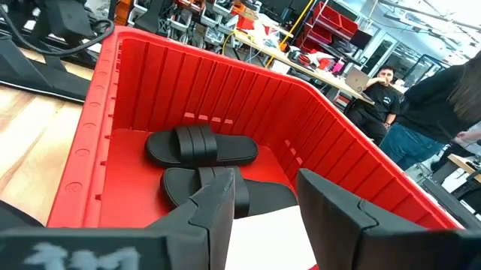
From the end effector fingertips to the black slide at (x=188, y=147) it is 391 millimeters.
